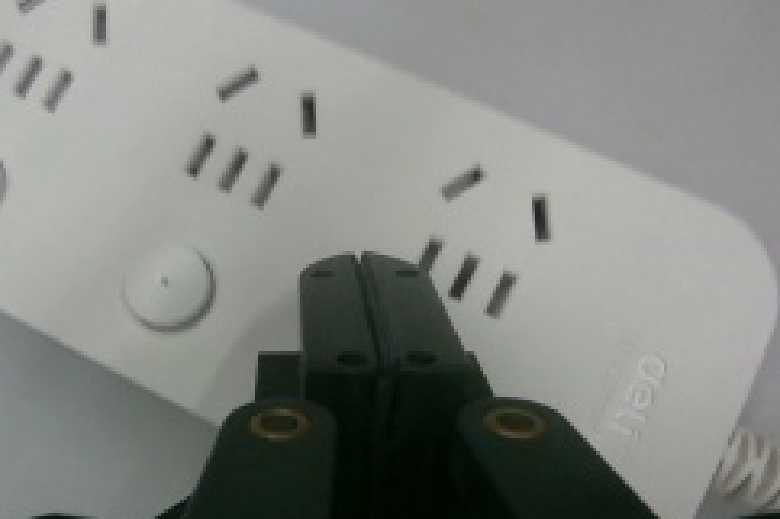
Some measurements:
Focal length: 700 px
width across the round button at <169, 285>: 1.4 centimetres
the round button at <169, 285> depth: 11.3 centimetres
